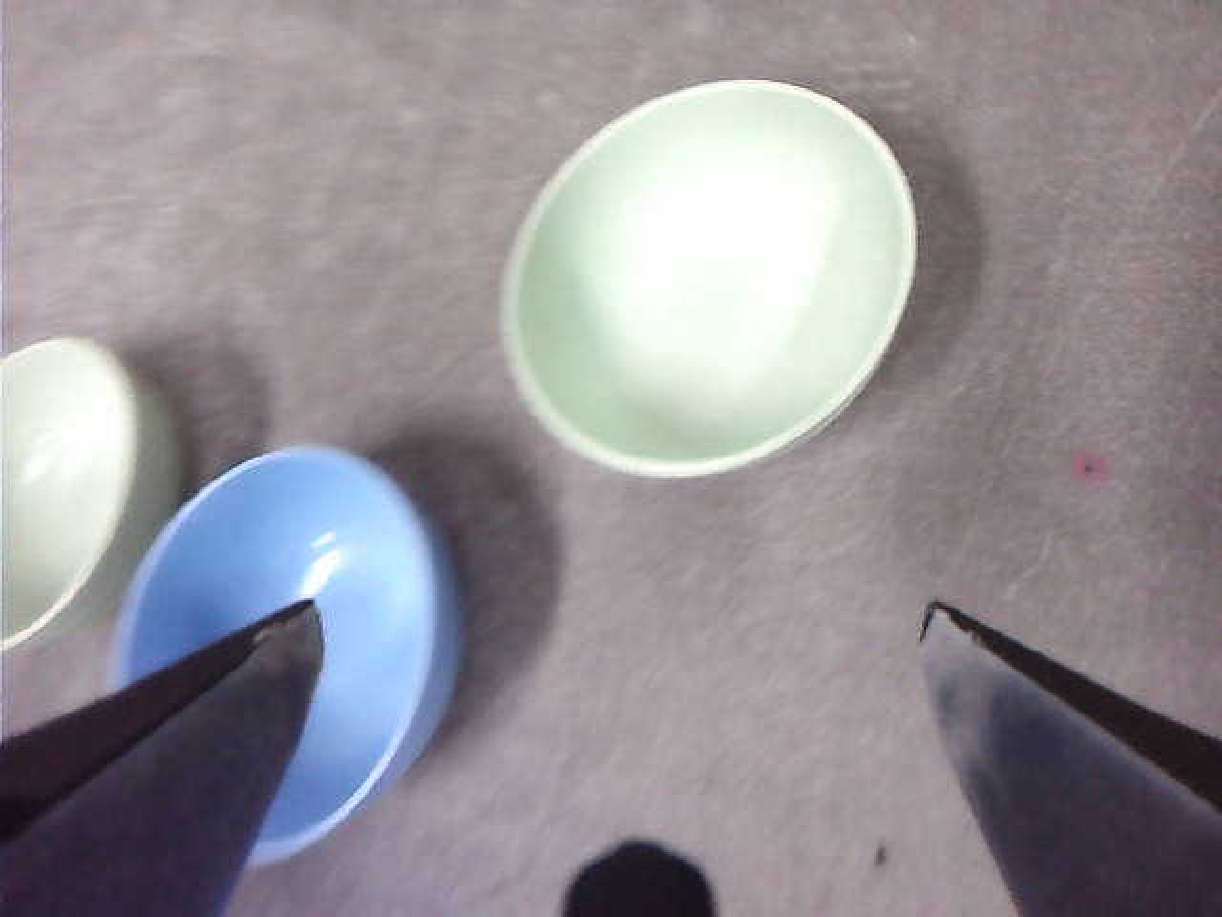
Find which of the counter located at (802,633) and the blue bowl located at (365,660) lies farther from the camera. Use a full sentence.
Seen from the camera, of the counter located at (802,633) and the blue bowl located at (365,660) the further one is the blue bowl.
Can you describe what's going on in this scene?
Two pale green bowls and a blue one sit on a greyish surface, with one of the green ones cut off by the left edge. Two dark, pointed gripper fingers reach in from the lower corners, and the left one overlaps the blue bowl. There is also a small pink mark on the surface at the right.
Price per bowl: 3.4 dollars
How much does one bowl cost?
3.4 dollars
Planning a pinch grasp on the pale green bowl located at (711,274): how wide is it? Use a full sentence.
Width-wise, the pale green bowl located at (711,274) comes in at 0.137 m.
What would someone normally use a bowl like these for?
It is normally used to hold or serve food such as soup, cereal or snacks.
